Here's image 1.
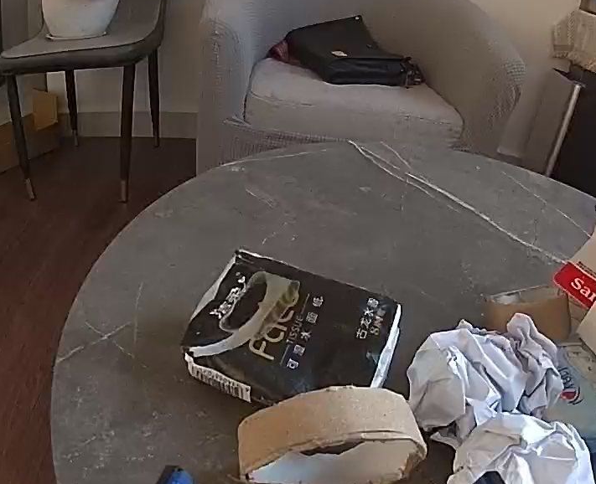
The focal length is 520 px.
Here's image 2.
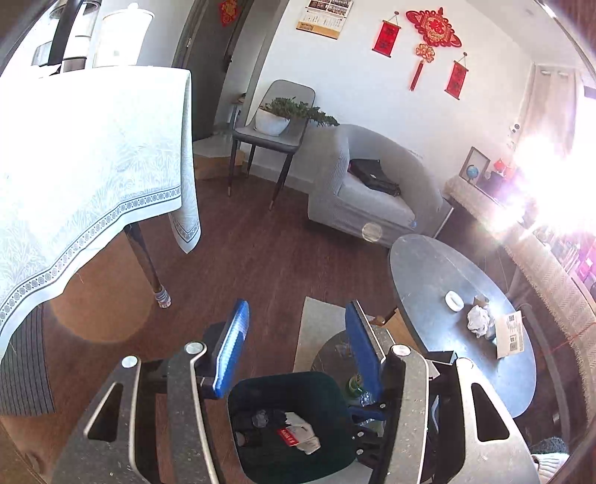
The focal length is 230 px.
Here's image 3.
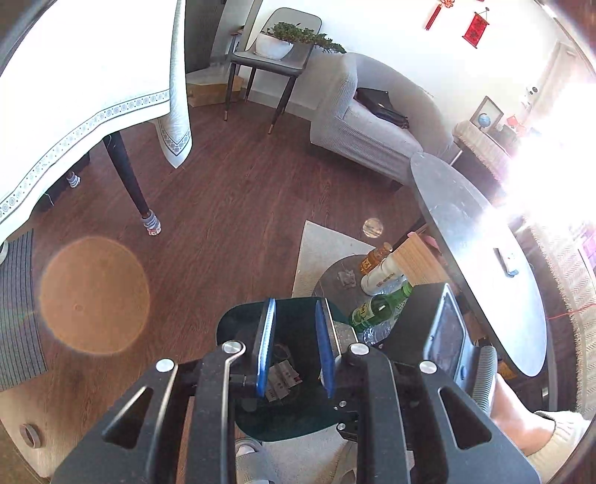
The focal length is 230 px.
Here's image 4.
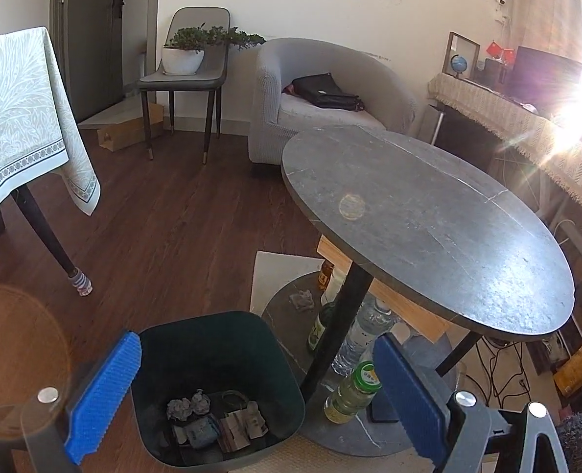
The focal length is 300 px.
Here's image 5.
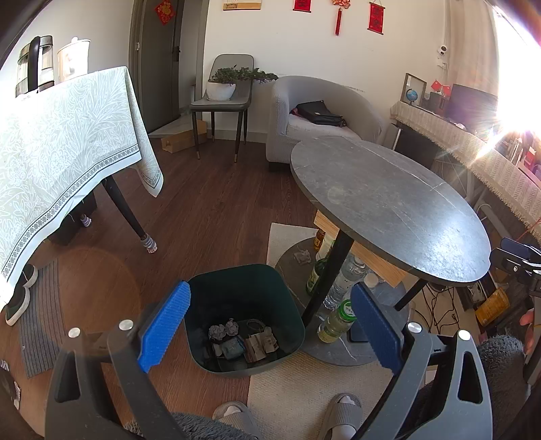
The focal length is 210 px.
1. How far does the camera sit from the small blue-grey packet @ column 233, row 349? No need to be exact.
51 cm.
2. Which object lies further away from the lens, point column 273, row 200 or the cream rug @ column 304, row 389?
Point column 273, row 200.
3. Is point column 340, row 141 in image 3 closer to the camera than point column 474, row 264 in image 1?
No.
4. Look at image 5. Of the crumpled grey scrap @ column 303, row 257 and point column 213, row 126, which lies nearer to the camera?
The crumpled grey scrap @ column 303, row 257.
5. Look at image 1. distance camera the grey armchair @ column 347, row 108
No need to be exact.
106 cm.
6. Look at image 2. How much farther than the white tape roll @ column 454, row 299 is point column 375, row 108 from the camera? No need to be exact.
104 cm.
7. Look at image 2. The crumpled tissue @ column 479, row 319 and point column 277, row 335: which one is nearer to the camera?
The crumpled tissue @ column 479, row 319.
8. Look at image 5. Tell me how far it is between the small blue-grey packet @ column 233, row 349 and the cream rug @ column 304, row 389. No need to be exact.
25 cm.
